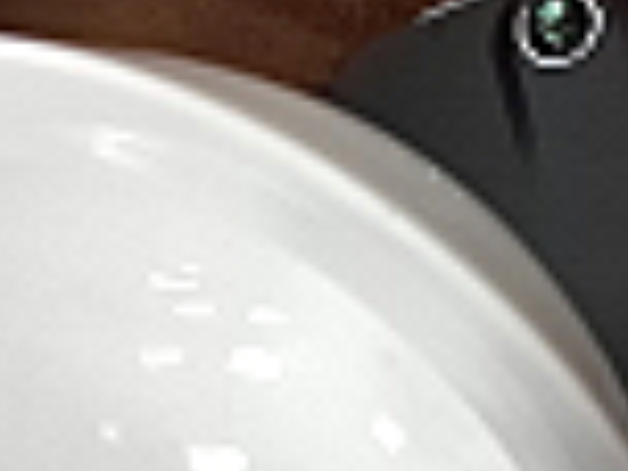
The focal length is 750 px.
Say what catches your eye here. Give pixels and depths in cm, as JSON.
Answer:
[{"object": "white bowl", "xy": [144, 400], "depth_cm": 16.8}]

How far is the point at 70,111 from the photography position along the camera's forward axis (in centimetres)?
13.1

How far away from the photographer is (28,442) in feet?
0.574

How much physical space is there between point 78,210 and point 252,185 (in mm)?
47

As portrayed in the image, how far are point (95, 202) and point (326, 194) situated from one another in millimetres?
55

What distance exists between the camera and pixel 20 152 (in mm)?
144

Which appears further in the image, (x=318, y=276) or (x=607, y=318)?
(x=607, y=318)

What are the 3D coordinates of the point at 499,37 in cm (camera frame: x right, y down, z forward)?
(14.0, -15.1, 55.2)

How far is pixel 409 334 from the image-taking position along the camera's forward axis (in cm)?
12.6

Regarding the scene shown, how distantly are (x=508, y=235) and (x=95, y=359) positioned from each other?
0.299 ft

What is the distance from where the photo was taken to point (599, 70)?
50.3 centimetres

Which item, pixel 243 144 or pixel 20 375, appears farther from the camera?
pixel 20 375

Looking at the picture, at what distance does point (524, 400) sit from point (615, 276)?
0.397m

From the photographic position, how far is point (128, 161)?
5.27 inches

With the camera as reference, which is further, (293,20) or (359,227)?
(293,20)

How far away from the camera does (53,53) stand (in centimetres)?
12.7

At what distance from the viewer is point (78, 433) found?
172 millimetres

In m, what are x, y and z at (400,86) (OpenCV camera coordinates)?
(0.071, -0.122, 0.610)
